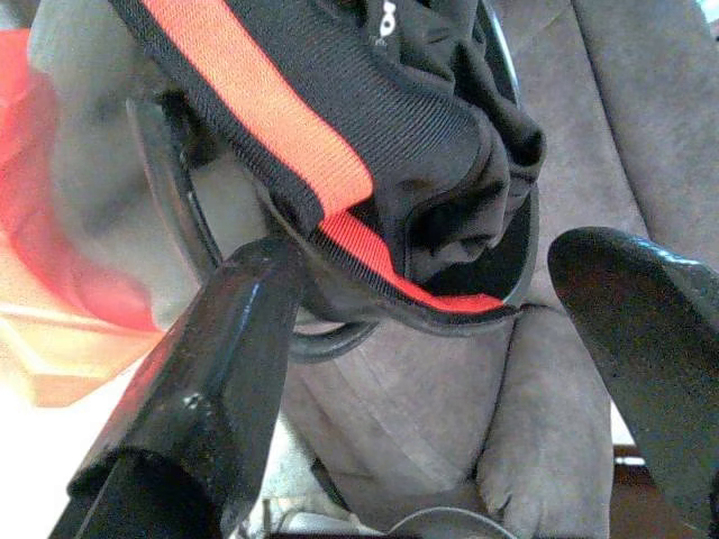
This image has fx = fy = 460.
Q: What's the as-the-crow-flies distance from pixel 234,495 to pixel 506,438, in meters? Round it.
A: 0.74 meters
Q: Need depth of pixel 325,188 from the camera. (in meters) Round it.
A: 0.11 meters
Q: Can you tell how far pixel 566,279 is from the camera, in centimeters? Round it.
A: 10 centimeters
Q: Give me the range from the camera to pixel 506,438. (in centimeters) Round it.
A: 72 centimeters
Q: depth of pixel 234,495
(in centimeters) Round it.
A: 6 centimeters
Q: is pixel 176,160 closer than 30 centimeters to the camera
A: yes
